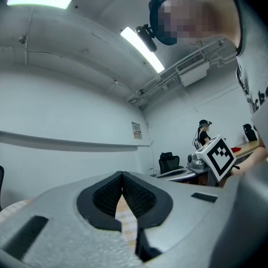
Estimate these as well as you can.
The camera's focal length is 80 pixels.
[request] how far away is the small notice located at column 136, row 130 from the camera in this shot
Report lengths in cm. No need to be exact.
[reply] Looking through the camera, the small notice located at column 136, row 130 is about 236 cm away.
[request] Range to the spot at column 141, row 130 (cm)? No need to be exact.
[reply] The distance between the lens and the spot at column 141, row 130 is 255 cm.
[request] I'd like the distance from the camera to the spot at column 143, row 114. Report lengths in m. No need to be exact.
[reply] In this image, the depth of the spot at column 143, row 114 is roughly 3.02 m.
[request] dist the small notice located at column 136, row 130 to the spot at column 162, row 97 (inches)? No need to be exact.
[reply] The distance from the small notice located at column 136, row 130 to the spot at column 162, row 97 is 61 in.
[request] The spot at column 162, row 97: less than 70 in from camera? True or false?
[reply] False
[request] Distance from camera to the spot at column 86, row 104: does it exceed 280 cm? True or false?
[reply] False
